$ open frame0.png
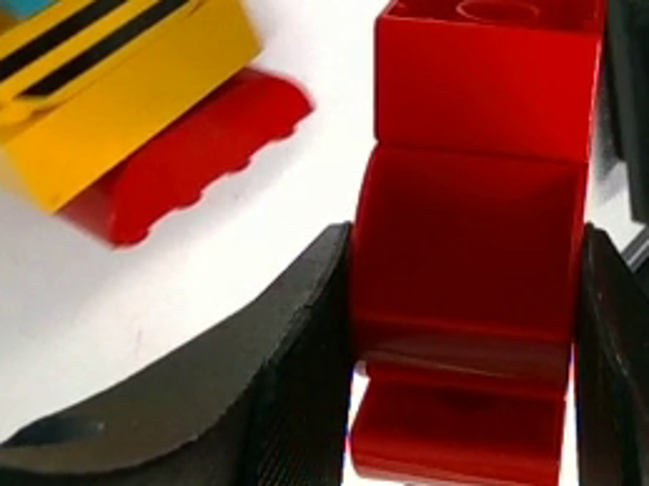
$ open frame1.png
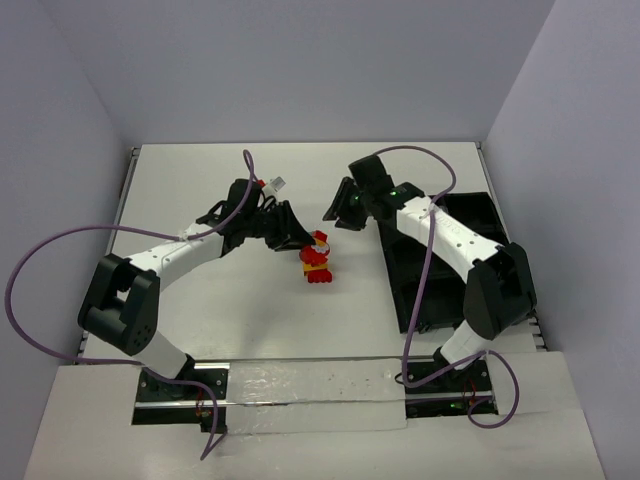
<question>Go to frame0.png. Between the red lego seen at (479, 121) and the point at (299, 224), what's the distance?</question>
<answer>about 18.4 centimeters</answer>
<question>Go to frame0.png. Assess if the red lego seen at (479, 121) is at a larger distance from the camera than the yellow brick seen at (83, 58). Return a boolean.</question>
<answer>false</answer>
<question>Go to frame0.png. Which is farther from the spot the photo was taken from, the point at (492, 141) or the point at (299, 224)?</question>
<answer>the point at (299, 224)</answer>
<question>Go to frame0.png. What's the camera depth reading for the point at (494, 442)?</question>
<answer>about 14.4 centimeters</answer>
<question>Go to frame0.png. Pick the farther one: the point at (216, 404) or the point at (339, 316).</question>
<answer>the point at (339, 316)</answer>
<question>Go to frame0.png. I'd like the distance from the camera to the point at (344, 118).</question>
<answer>about 31.1 centimeters</answer>
